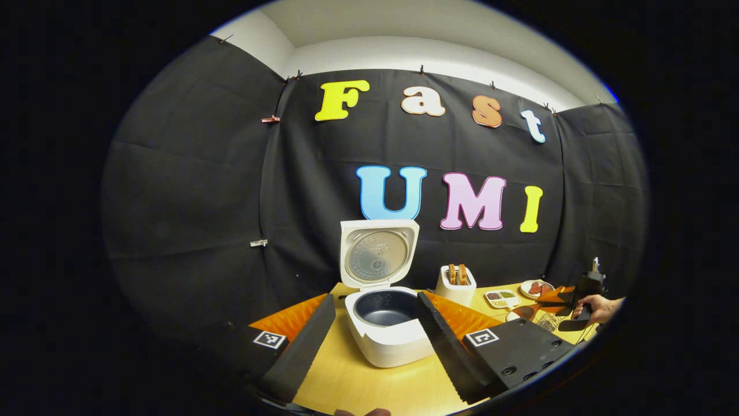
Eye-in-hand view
From the lens, the spot at pixel (447, 275) is about 62.6 cm away.
In this image, the depth of the spot at pixel (385, 101) is roughly 80.3 cm.
The actual distance between the spot at pixel (385, 101) and the spot at pixel (447, 275) is close to 96.5 cm.
The picture puts the spot at pixel (509, 119) at a depth of 70.8 cm.
